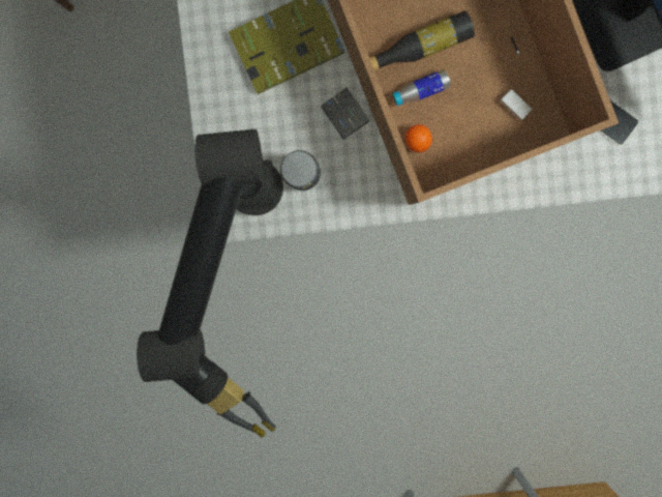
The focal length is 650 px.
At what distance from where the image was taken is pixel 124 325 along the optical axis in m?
2.278

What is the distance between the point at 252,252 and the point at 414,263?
560mm

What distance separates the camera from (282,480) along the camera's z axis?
2.290m

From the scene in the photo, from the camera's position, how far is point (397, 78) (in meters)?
1.438

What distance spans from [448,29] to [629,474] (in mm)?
1721

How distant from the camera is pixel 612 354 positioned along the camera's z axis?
224.0cm

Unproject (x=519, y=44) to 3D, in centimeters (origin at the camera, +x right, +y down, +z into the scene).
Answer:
(41.5, -44.9, 142.8)

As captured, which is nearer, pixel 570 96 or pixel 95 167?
pixel 570 96

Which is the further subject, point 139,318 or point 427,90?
point 139,318

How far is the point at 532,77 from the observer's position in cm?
143.1

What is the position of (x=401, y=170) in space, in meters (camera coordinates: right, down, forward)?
(0.143, -0.157, 1.308)

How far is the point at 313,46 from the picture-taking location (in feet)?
4.665

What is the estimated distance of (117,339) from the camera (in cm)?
228.1

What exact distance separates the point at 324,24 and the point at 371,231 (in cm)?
94.1

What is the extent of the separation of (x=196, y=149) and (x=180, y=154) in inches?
46.27

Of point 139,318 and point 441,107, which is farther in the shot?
point 139,318

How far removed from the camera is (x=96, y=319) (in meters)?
2.280
